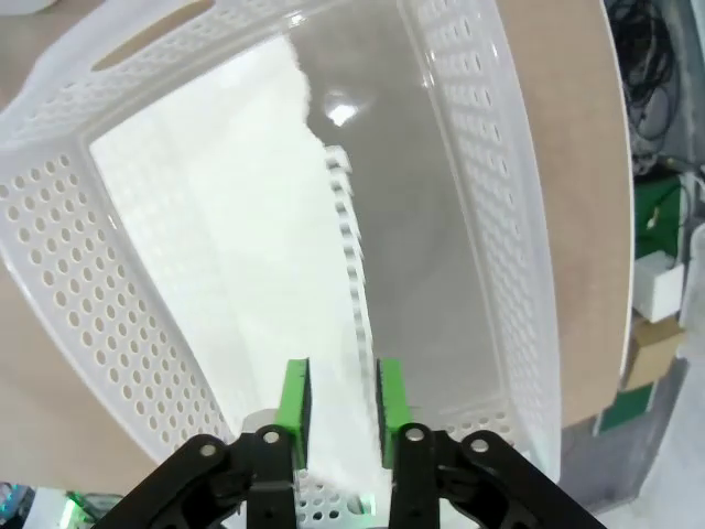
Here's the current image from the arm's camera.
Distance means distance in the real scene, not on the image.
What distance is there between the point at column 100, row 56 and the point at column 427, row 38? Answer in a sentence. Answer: The distance from the point at column 100, row 56 to the point at column 427, row 38 is 0.131 meters.
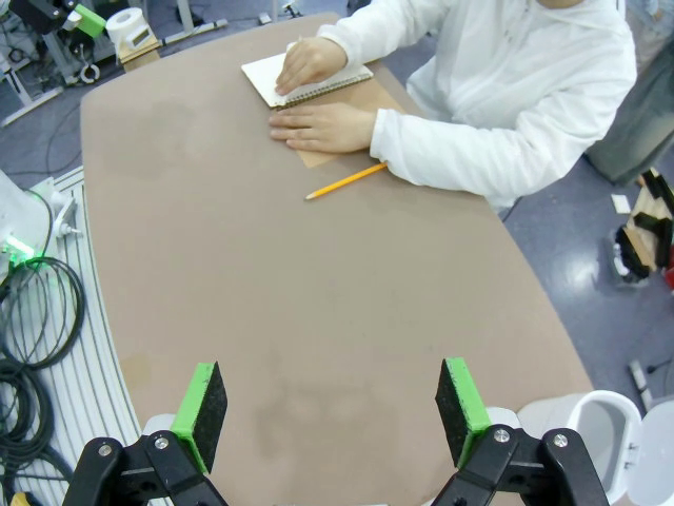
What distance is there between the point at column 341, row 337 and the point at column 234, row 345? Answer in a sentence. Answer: The distance from the point at column 341, row 337 to the point at column 234, row 345 is 0.137 meters.
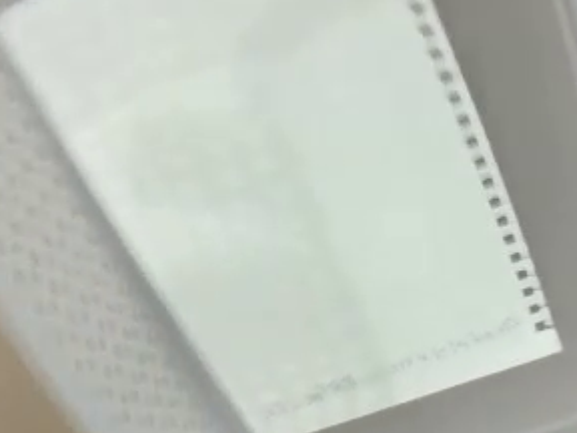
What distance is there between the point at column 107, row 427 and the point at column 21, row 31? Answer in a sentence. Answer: The distance from the point at column 107, row 427 to the point at column 21, row 31 is 0.141 meters.
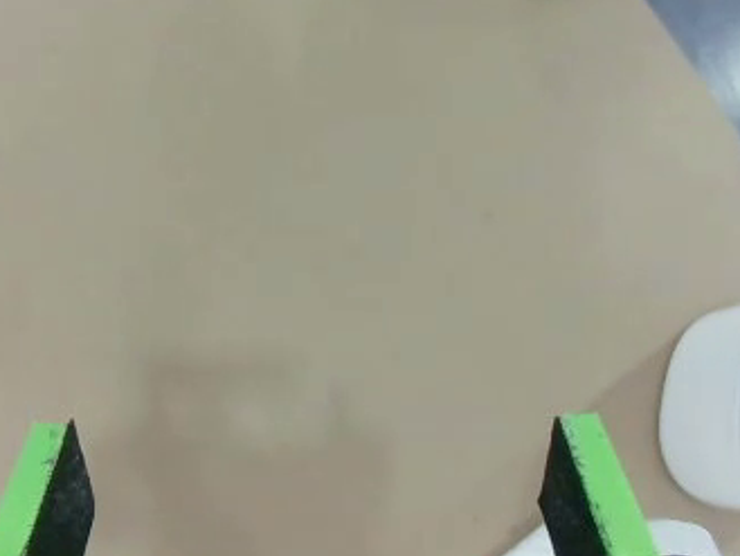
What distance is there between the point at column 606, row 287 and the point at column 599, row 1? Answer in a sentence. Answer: The distance from the point at column 606, row 287 to the point at column 599, row 1 is 0.208 meters.
